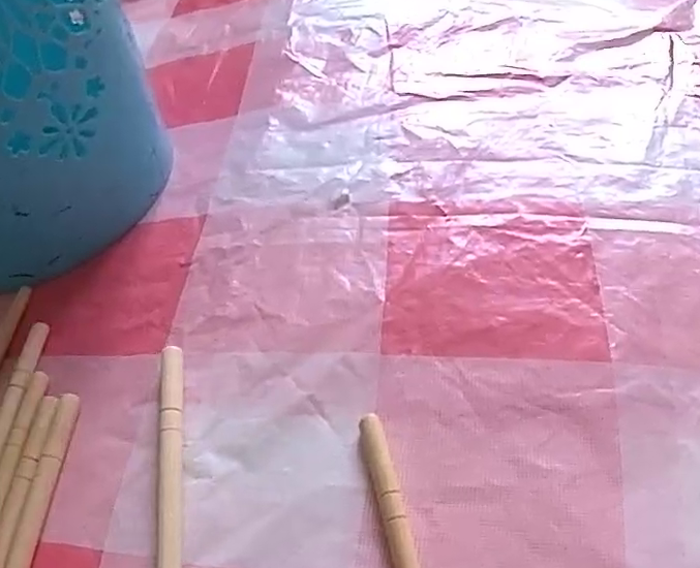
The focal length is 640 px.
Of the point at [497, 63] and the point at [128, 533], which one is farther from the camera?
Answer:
the point at [497, 63]
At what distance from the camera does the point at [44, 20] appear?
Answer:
~146 millimeters
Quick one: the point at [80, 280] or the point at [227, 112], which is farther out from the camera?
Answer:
the point at [227, 112]
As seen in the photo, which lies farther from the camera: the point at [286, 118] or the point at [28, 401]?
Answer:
the point at [286, 118]
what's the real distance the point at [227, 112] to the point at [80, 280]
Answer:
~89 millimeters
